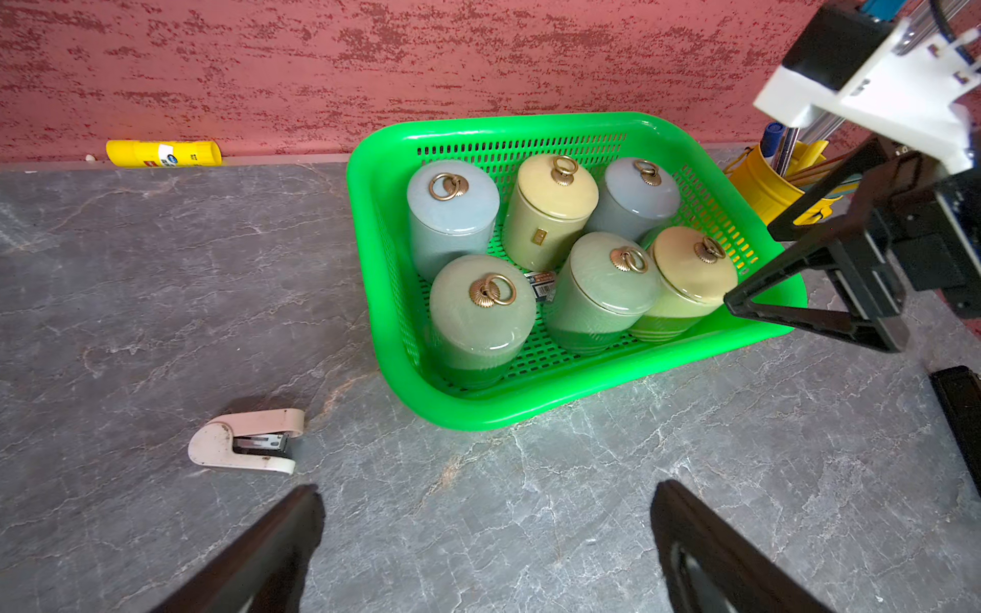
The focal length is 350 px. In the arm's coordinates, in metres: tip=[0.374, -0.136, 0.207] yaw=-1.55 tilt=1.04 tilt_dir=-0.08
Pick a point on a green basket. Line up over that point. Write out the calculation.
Green basket: pixel (393, 162)
Where the gripper would land: (441, 521)
Gap right in the picture ≈ -0.068 m
Gap up in the picture ≈ 0.264 m
Picture right, in the arm's axes = (cos(yaw), sin(yaw)) = (cos(-1.55), sin(-1.55)) = (0.021, -1.000)
Picture up, in the arm's axes = (-sin(yaw), cos(yaw)) = (1.000, 0.021)
Move = gap right × picture right + gap up × picture up = -0.068 × (0.021, -1.000) + 0.264 × (1.000, 0.021) = (0.263, 0.074) m
New position = tip + move = (0.374, -0.136) + (0.263, 0.074) = (0.637, -0.062) m
Distance to move = √(0.263² + 0.074²) = 0.273 m
Lined up before moving (within 0.02 m)? 0.273 ≥ 0.02, so no
